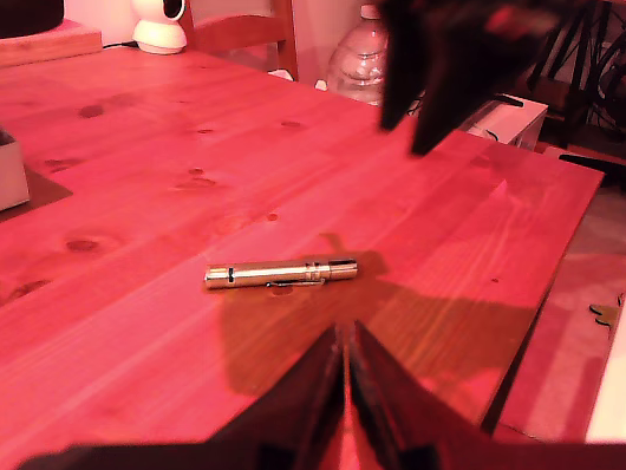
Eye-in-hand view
- Which is closer: the slim silver metal laser pointer located at (280, 275), the surface at (451, 227)?
- the slim silver metal laser pointer located at (280, 275)
- How far into the scene is the surface at (41, 273), counting from the camera?
- 38.3 cm
- Need to know the nearer one: the surface at (2, 395) or the surface at (197, 31).
- the surface at (2, 395)
- What is the depth value of the surface at (347, 158)?
- 60.6 cm
- Give me the depth of the surface at (429, 89).
- 29.4 cm
